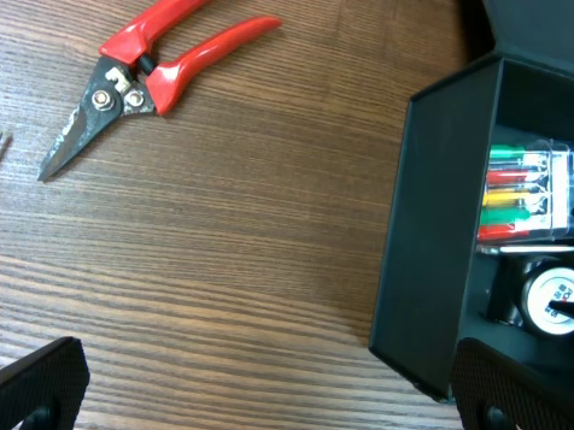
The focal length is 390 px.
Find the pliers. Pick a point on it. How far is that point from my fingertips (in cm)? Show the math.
Where the fingertips would meet: at (267, 356), depth ≈ 9.5 cm
Pliers: at (119, 96), depth ≈ 22.6 cm
Forward = object depth − fingertip depth = 22.6 − 9.5 = 13.1 cm
Right of the fingertips ≈ -8.7 cm
Down from the fingertips ≈ -10.4 cm
Distance = √(forward² + right² + down²) = √(13.1² + (-8.7)² + (-10.4)²) = 18.9 cm
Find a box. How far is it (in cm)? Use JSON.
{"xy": [562, 84], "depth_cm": 21.5}
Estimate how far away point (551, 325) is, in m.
0.254
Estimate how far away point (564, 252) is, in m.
0.290
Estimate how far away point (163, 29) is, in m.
0.230
